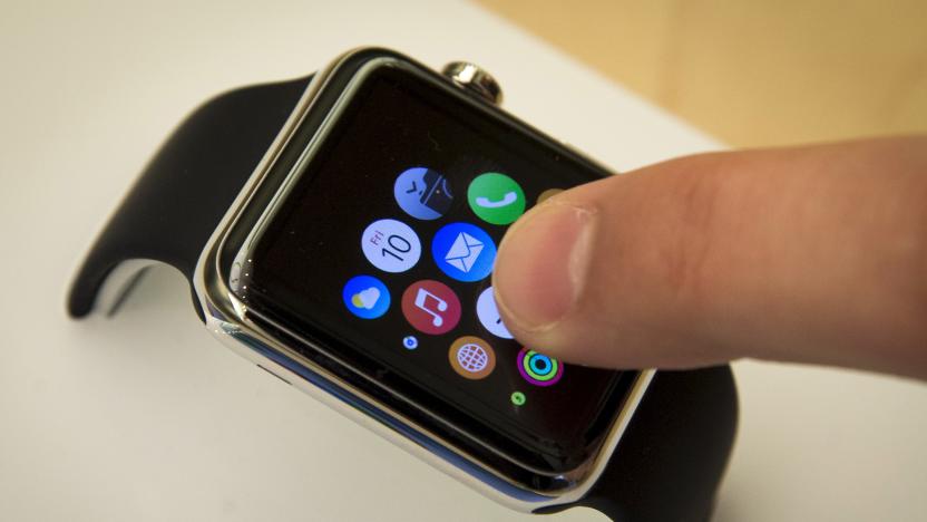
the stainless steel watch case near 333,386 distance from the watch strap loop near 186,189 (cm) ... 2.9
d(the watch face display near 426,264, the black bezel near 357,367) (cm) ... 1.4
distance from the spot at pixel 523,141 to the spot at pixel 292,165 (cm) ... 2.6
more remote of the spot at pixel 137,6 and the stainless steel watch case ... spot at pixel 137,6
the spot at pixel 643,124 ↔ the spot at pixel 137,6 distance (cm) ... 6.5
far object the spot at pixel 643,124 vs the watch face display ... spot at pixel 643,124
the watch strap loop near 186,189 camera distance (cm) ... 16.1
